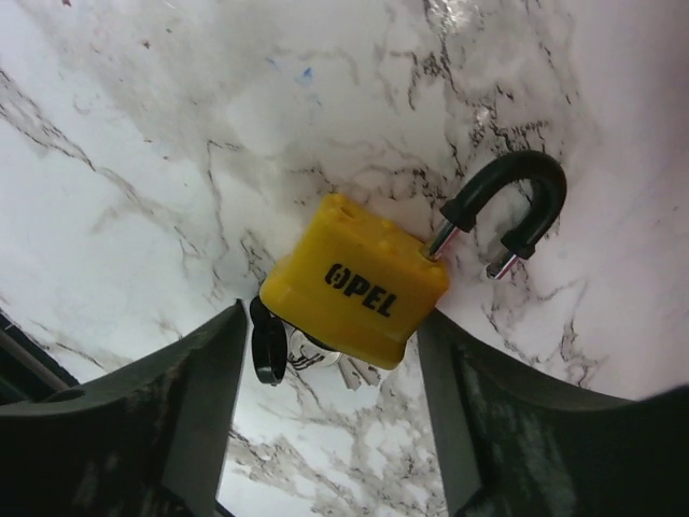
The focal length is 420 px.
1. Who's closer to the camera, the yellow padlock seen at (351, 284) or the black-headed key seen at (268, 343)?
The yellow padlock, it seems.
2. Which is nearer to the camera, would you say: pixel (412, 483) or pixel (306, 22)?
Pixel (306, 22), it seems.
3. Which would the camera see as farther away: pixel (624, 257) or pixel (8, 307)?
Pixel (8, 307) is farther.
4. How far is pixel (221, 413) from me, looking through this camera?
12.0 cm or so.
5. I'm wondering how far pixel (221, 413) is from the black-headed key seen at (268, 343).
~3.4 cm
